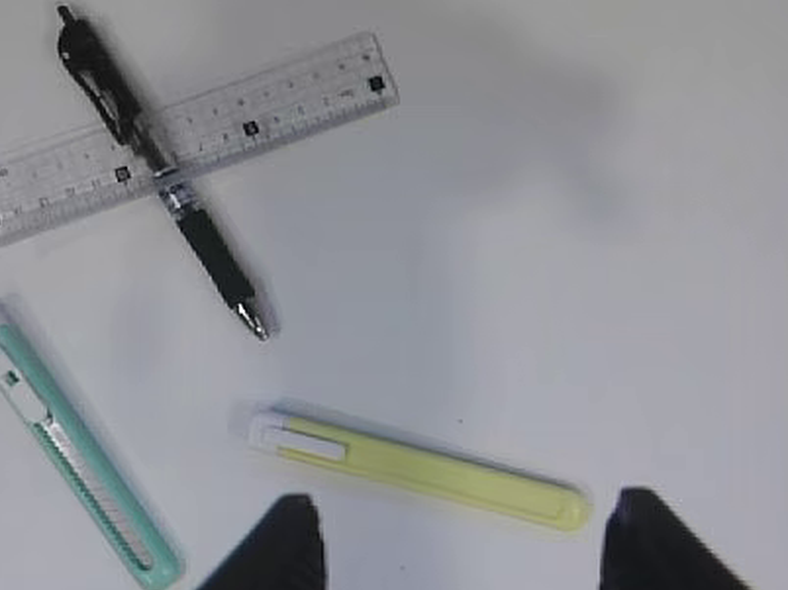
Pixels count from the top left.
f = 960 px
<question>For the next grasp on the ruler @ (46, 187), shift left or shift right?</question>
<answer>left</answer>
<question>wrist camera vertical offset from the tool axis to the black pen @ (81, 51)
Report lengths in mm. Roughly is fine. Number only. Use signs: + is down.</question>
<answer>-14</answer>
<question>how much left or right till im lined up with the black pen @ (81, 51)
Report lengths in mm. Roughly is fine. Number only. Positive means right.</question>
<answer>-135</answer>
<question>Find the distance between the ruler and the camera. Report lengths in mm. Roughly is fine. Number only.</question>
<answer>357</answer>
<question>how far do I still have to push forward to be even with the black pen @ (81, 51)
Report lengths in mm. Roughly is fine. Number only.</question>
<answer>275</answer>
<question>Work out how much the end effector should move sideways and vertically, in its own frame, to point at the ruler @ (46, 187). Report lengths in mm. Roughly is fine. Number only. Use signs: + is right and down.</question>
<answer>(-147, 31)</answer>
